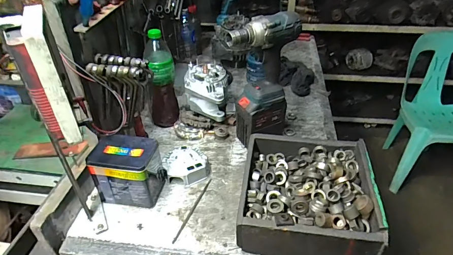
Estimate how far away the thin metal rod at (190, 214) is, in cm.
66.3
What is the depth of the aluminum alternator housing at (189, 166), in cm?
74.8
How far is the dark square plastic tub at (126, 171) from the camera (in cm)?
66.7
